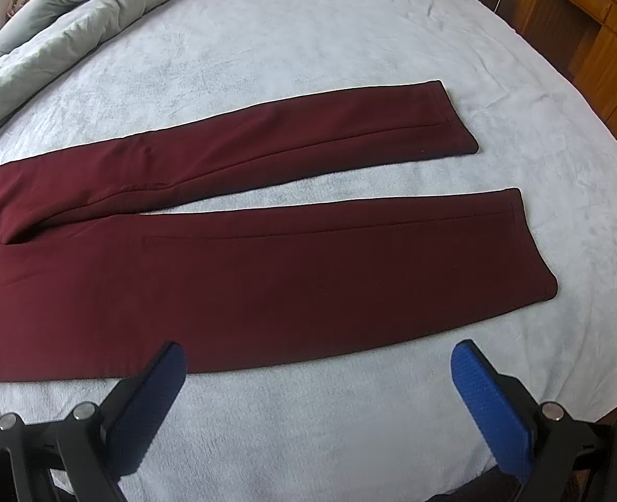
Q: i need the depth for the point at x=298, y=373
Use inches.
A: 9.7 inches.
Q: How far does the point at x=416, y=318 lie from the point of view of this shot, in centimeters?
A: 26.0 centimeters.
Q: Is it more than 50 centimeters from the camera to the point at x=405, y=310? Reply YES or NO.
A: NO.
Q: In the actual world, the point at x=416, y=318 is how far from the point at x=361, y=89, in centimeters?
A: 31.6 centimeters.
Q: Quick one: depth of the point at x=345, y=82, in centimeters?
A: 44.2 centimeters.
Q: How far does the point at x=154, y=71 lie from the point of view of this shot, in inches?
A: 19.9 inches.
